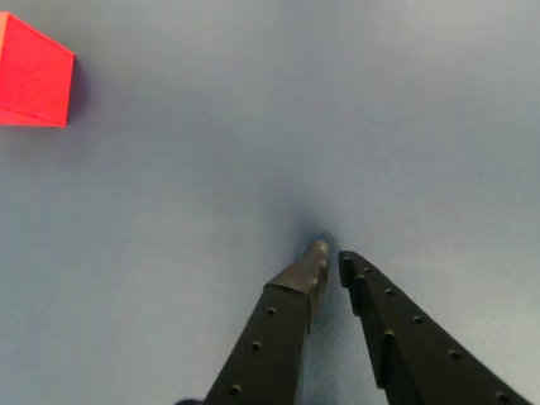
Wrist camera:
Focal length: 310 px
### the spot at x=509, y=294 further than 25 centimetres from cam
no

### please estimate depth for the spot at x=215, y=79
The depth is 14.5 centimetres.

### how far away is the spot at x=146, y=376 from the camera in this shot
15.1 centimetres from the camera.

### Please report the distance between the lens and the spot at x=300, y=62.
14.2 centimetres from the camera.

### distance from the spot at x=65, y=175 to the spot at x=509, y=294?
Approximately 20.9 centimetres.

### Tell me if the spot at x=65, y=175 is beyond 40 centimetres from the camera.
no

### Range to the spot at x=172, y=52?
Estimated at 14.6 centimetres.

